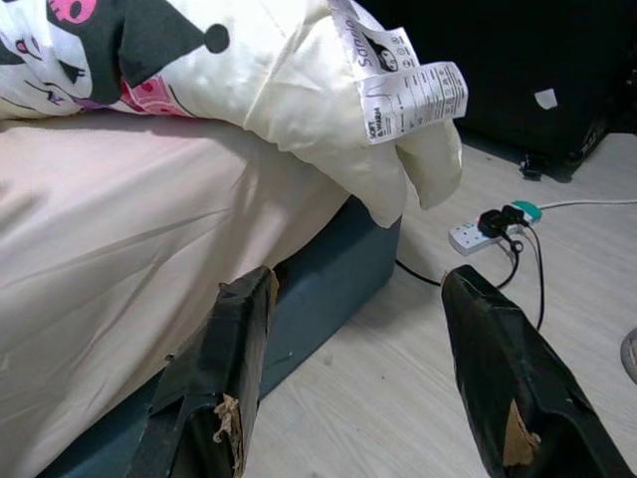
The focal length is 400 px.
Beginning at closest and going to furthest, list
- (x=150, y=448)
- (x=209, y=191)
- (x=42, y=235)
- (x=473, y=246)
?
(x=150, y=448), (x=42, y=235), (x=209, y=191), (x=473, y=246)

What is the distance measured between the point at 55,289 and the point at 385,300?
1.853 ft

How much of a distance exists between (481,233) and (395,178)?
0.515 metres

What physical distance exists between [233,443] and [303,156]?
29.3 cm

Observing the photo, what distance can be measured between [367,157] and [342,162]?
2.1cm

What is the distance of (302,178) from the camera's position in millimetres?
414

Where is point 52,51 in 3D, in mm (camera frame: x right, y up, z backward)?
(-202, 139, -305)

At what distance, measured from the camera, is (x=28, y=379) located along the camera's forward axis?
1.015 ft

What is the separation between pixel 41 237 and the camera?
11.48 inches

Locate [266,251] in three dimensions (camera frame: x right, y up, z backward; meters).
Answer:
(-0.055, -0.017, -0.422)

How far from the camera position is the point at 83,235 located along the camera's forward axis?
302mm

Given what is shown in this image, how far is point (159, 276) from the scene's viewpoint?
13.55 inches

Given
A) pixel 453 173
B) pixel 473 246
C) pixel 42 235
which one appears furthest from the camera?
pixel 473 246

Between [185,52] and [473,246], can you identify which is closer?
[185,52]

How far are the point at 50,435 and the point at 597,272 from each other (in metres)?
0.860

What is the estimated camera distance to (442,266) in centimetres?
79.4

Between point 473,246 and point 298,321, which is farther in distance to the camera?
point 473,246

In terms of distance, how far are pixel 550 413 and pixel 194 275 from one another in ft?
1.110

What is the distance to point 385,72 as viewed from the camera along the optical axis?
31.9cm

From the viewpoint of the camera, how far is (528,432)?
6.5cm

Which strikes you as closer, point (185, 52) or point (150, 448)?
point (150, 448)

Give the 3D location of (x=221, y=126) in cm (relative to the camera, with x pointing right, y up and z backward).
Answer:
(-8.5, 9.5, -35.5)

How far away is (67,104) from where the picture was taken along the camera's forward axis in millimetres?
346
